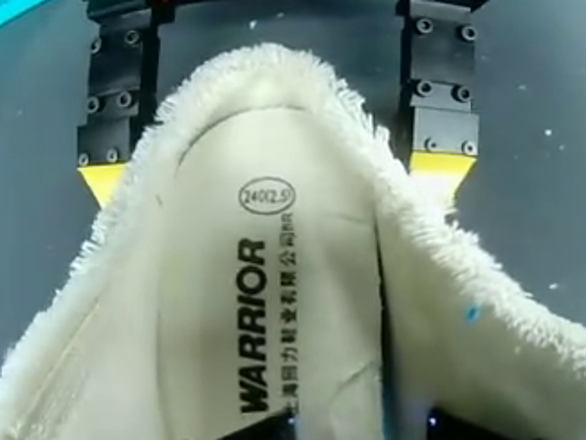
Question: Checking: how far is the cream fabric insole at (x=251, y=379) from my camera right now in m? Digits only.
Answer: 0.104

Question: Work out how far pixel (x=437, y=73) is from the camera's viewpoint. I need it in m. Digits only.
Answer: 0.101

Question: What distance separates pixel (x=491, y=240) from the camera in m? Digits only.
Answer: 0.134

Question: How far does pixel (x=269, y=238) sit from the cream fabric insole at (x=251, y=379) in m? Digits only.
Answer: 0.042

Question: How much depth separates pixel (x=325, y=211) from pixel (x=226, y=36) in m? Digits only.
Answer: 0.050

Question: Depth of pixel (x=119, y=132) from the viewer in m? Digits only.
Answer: 0.108

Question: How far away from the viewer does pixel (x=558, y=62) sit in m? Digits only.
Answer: 0.163

